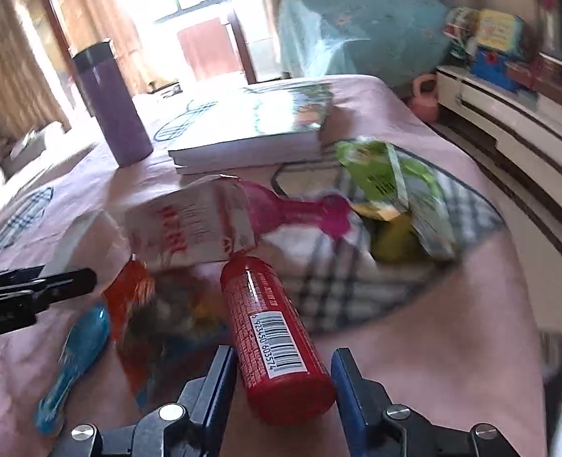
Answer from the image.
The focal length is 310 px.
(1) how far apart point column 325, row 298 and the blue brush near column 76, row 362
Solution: 0.167 metres.
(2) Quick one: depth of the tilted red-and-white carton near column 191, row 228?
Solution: 0.151 metres.
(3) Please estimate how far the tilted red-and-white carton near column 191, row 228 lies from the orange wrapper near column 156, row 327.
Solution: 0.054 metres.
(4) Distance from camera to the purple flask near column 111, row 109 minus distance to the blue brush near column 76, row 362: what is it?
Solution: 0.209 metres.
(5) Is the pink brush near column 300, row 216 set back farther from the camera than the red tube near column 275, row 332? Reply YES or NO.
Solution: YES.
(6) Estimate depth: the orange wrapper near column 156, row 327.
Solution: 0.139 metres.
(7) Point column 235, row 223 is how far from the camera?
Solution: 0.159 metres.
